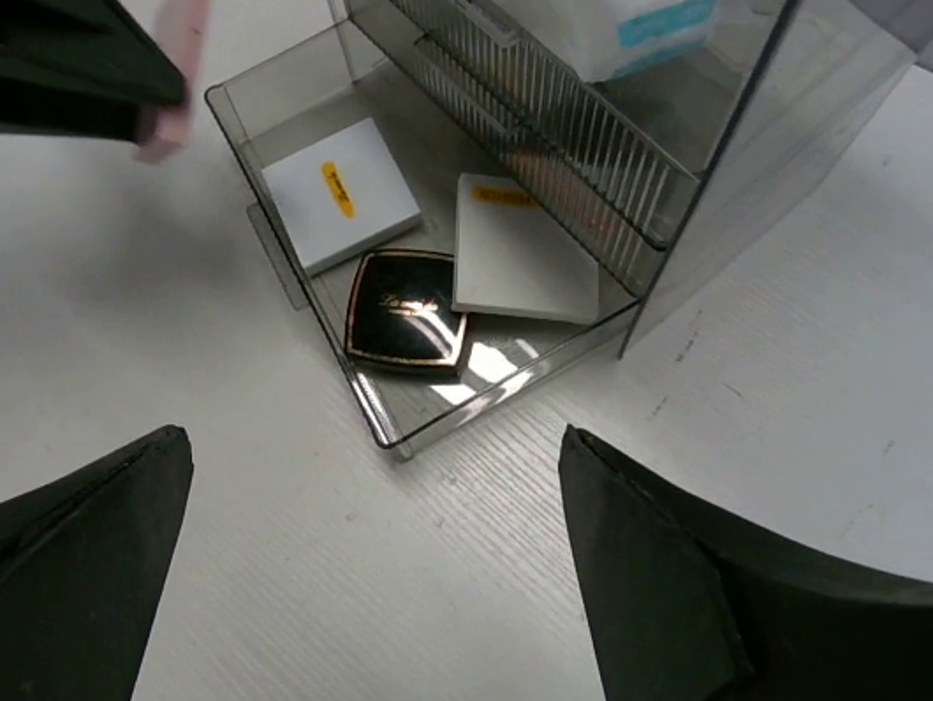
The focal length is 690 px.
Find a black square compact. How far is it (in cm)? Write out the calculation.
Position in the image: (405, 330)
Edge pixels: (403, 370), (414, 250)
Size in the image = sqrt((414 - 403)**2 + (370 - 250)**2) = 121 px
Real size ~ 6.7 cm
Distance = focal length * real size / size in the image = 690 * 6.7 / 121 = 38.2 cm
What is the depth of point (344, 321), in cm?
39.8
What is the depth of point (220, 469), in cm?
37.8
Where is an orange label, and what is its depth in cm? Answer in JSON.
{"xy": [330, 171], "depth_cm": 41.0}
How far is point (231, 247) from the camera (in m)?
0.42
